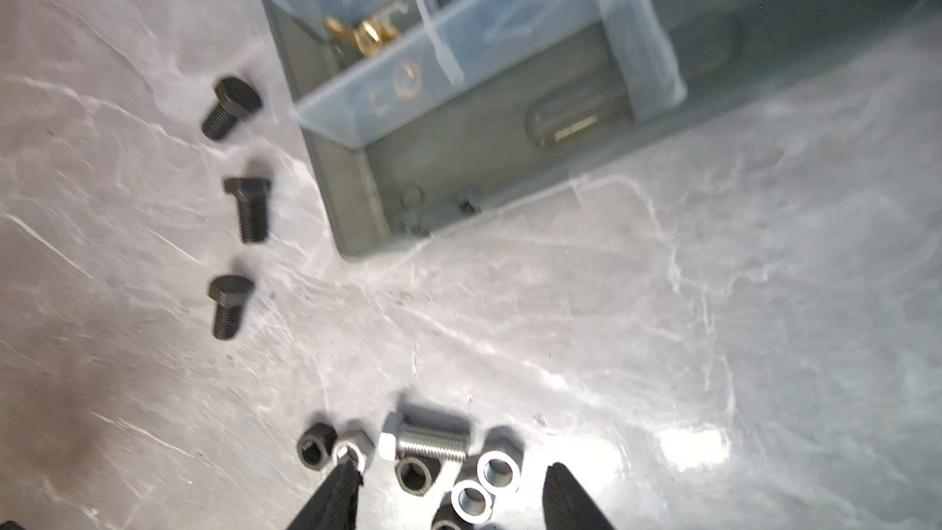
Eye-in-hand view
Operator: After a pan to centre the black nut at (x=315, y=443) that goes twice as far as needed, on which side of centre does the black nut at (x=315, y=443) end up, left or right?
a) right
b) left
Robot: a) right
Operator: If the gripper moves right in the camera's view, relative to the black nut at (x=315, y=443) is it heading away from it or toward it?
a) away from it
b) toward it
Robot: a) away from it
